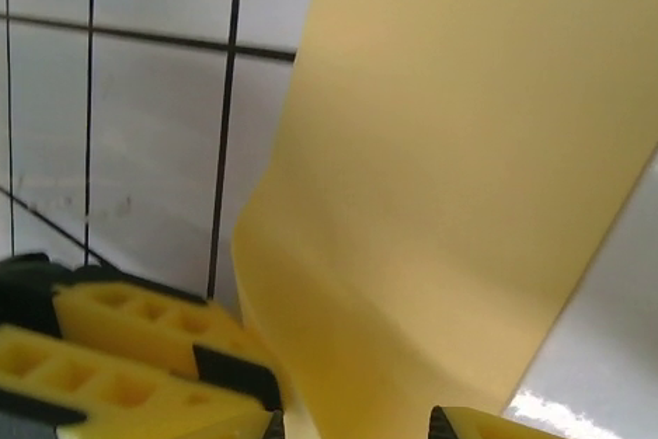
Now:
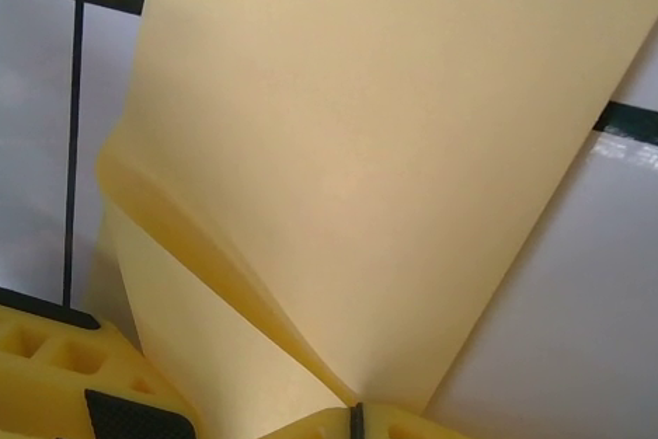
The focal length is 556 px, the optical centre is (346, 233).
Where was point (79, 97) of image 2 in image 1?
[226, 132]
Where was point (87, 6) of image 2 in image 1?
[238, 61]
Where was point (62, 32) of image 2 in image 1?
[214, 83]
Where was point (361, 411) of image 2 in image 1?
on the gripper
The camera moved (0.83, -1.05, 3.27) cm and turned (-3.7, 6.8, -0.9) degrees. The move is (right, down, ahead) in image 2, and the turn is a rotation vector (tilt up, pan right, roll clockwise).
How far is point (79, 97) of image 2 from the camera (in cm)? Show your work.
In image 1: (226, 132)
Lens distortion: small
Corrected for the turn = (226, 132) rotated by (3.7, -6.8, 0.9) degrees = (154, 88)
Shift in x = 154 - 79 = 75 px
Pixels from centre = 154 - 346 = -192 px
Depth = (focal length * move right - pixels from centre * move ahead) / shift = (556 * 0.83 - (-192) * 3.27) / 75 = (461.48 - (-627.84)) / 75 = 1089.32 / 75 = 14.5 cm
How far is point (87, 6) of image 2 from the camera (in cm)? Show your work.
In image 1: (238, 61)
Lens distortion: small
Corrected for the turn = (238, 61) rotated by (3.7, -6.8, 0.9) degrees = (167, 12)
Shift in x = 167 - 87 = 80 px
Pixels from centre = 167 - 346 = -179 px
Depth = (focal length * move right - pixels from centre * move ahead) / shift = (556 * 0.83 - (-179) * 3.27) / 80 = (461.48 - (-585.33)) / 80 = 1046.81 / 80 = 13.1 cm
